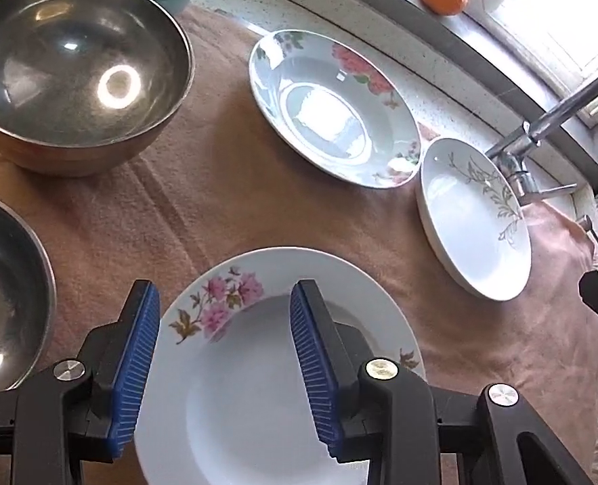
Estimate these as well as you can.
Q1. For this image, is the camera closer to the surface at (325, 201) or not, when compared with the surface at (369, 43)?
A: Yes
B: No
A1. A

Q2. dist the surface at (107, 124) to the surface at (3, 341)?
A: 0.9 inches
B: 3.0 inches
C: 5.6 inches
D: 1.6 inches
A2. C

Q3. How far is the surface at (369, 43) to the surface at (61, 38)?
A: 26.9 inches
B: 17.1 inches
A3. B

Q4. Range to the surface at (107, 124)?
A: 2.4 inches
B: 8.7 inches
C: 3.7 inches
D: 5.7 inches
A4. B

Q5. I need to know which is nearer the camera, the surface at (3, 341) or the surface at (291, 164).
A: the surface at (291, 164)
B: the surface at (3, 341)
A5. B

